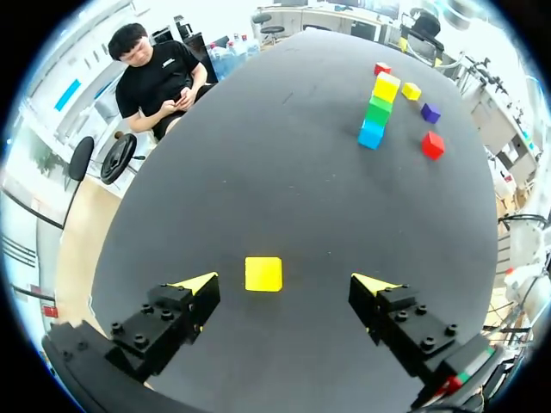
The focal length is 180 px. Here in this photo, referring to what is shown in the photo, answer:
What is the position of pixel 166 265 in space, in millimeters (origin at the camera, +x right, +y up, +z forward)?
(-150, -71, 190)

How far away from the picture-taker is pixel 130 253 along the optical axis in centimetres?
19.8

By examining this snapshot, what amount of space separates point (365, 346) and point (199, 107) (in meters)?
0.463

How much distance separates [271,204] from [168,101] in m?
0.867

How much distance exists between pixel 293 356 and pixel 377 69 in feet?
1.847

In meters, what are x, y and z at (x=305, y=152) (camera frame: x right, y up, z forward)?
(0.028, 0.076, 0.231)

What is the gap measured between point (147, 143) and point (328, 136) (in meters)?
0.976

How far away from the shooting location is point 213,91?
310 mm

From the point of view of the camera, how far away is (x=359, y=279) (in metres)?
0.097

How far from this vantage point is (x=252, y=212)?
0.678ft

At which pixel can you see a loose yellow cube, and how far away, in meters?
(264, 274), 0.153 meters

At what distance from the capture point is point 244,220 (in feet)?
0.668

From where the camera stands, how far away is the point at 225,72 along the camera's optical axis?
4.763 ft

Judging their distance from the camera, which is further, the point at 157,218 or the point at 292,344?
the point at 157,218

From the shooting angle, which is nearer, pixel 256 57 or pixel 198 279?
pixel 198 279

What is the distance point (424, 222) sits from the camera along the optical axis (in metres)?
0.185

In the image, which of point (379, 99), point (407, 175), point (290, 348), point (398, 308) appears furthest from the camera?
point (407, 175)

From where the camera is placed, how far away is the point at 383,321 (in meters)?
0.061
